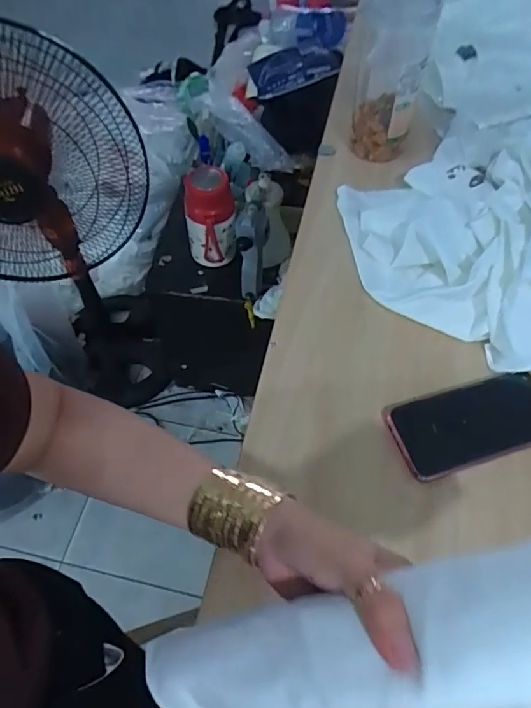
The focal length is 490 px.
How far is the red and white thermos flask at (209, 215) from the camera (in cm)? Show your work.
Edges: (206, 165), (215, 267)
Actual span ≈ 20.9 cm
Apparent span = √((215 − 206)² + (267 − 165)²) = 102 px
Depth = focal length × actual span / apparent span = 490 × 20.9 / 102 = 100.4 cm
